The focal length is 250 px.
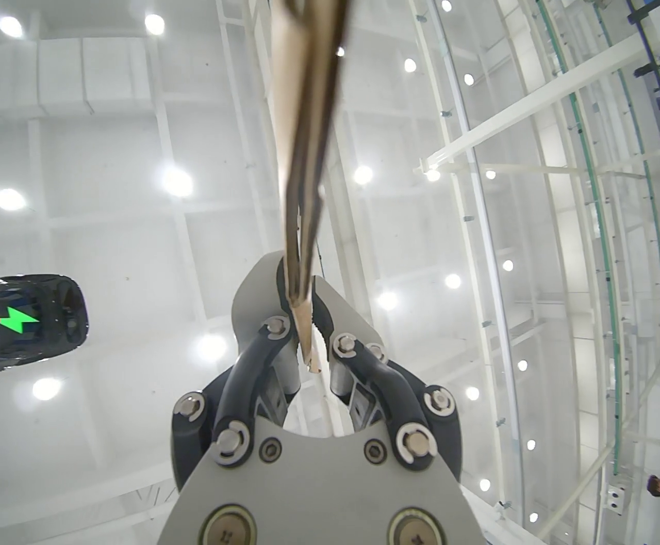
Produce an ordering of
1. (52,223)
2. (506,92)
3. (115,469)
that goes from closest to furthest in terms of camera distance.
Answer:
1. (115,469)
2. (52,223)
3. (506,92)

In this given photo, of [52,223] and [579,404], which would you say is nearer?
[52,223]

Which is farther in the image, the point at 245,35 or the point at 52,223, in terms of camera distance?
the point at 245,35

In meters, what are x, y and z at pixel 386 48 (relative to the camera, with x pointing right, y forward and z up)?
(1.057, 3.808, 3.763)

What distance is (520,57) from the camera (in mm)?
3462

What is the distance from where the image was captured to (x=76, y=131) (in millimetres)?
3319

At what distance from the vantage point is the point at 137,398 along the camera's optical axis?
267.0cm

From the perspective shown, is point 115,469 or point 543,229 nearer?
point 115,469

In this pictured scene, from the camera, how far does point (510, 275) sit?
3.87 meters

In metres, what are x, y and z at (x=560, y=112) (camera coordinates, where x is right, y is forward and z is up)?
(3.609, 3.361, 2.520)

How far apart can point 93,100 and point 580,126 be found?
719.9 centimetres

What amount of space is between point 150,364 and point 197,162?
2.80m

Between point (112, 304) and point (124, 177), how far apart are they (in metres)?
1.83

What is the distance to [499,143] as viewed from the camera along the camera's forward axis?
3565 mm

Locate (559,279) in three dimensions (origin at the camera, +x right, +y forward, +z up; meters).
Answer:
(3.869, 3.795, -0.001)

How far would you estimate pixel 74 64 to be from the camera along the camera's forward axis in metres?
3.19

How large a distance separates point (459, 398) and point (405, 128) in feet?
14.38

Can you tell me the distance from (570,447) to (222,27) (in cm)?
896.5

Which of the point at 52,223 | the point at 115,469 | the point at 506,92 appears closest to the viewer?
the point at 115,469

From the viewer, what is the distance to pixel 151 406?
8.825 feet

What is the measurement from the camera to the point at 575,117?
130.14 inches

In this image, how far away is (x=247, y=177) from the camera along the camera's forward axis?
348.9 centimetres

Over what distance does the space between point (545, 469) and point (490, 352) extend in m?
2.41
